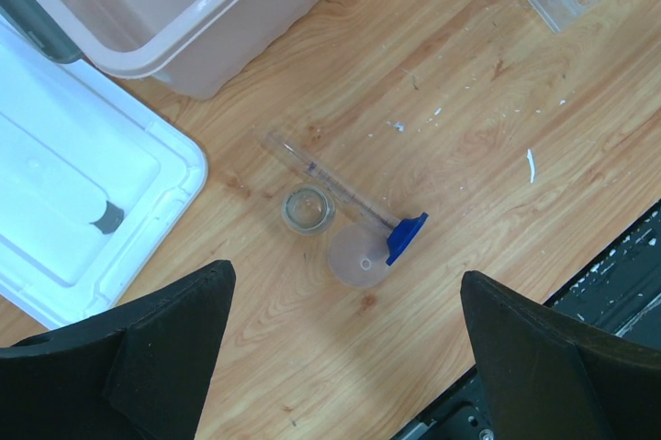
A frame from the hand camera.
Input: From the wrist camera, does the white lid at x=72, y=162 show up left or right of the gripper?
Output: Left.
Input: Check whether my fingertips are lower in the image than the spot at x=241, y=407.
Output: No.
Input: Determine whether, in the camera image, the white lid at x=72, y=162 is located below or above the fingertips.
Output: Above.
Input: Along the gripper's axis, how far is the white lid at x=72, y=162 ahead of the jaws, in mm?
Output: 203 millimetres.
